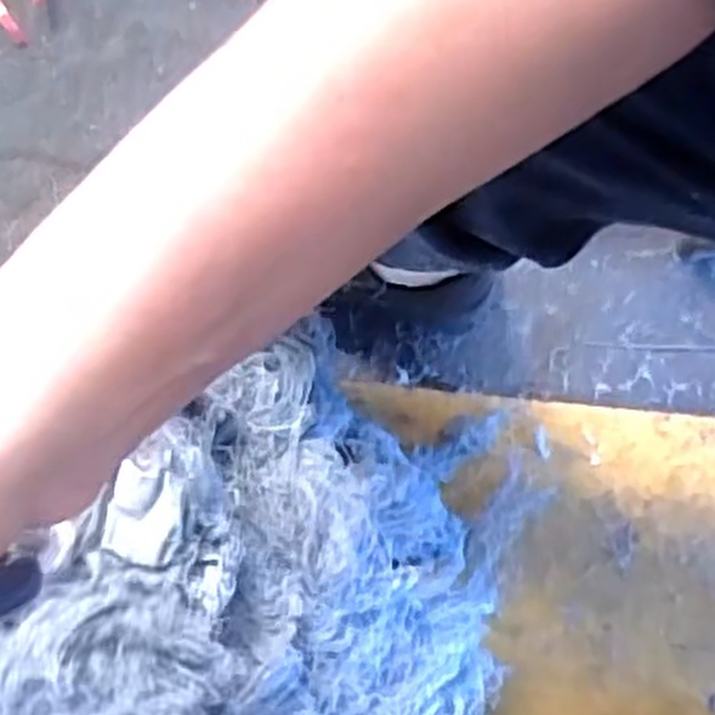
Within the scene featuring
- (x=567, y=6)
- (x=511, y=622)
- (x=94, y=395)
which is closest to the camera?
(x=94, y=395)

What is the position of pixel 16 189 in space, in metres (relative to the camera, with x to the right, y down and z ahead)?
(-0.291, -0.143, 0.766)

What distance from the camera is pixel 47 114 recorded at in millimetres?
770

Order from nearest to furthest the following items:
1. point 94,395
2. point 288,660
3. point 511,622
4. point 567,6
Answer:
1. point 94,395
2. point 567,6
3. point 288,660
4. point 511,622

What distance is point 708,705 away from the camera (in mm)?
750

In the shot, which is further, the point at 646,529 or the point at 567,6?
the point at 646,529

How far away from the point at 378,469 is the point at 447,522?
70 mm

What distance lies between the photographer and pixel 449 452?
738 millimetres

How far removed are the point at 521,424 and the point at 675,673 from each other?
0.724 feet

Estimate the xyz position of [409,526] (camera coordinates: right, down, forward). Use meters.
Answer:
(0.036, 0.118, 0.667)

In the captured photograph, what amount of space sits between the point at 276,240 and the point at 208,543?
38.5cm

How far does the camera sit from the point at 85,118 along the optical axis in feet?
2.554

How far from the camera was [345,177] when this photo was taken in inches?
8.26

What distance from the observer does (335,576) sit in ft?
1.994

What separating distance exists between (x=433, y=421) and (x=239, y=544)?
236 mm

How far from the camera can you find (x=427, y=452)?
0.735 meters

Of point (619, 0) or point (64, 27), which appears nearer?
point (619, 0)

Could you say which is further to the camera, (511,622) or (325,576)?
(511,622)

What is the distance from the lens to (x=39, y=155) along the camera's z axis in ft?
2.523

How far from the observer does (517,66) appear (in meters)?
0.219

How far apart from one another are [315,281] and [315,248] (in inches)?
0.42

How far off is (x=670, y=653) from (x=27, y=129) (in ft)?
2.200

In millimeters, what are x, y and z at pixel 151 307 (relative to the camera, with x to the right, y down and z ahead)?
(-42, -10, 188)
